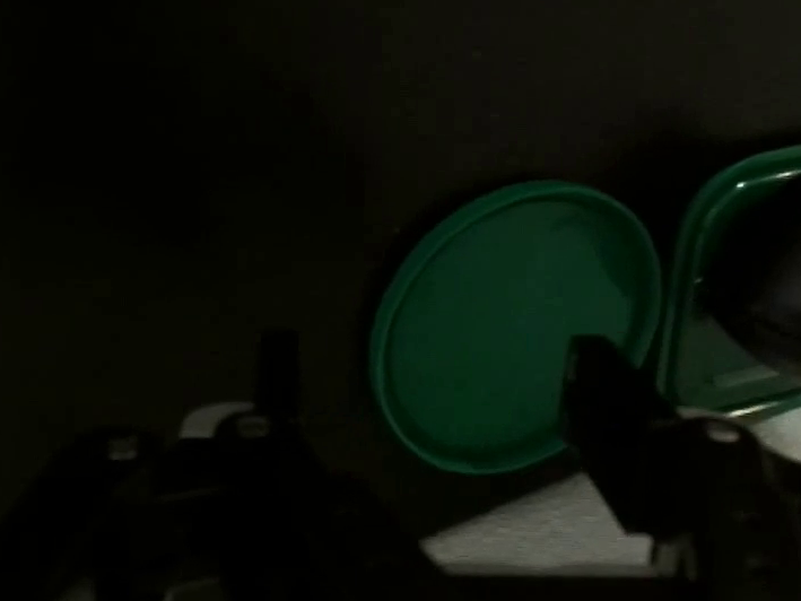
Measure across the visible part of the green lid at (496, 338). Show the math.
True size ~ 8.3 cm
Endpoints: (403, 442), (618, 204)
Size in the image = sqrt((618 - 403)**2 + (442 - 204)**2) = 321 px
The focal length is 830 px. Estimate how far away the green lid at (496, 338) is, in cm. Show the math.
Distance from the camera = focal length * true size / size in the image = 830 * 8.3 / 321 = 21.5 cm
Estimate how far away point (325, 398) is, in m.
0.216
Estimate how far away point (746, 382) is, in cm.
24.9
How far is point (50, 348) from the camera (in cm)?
18.8
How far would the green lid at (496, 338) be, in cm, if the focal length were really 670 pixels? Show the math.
Distance from the camera = focal length * true size / size in the image = 670 * 8.3 / 321 = 17.3 cm
